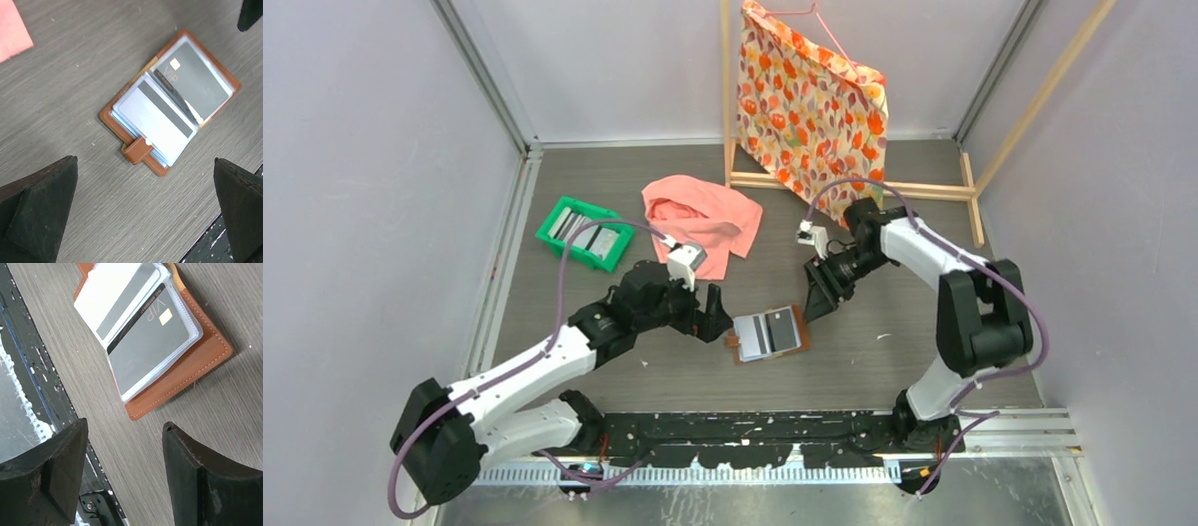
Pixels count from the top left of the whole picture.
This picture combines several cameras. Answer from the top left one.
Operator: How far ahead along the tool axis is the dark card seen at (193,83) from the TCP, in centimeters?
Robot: Approximately 14.3 centimeters
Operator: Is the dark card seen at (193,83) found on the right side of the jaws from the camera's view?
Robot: Yes
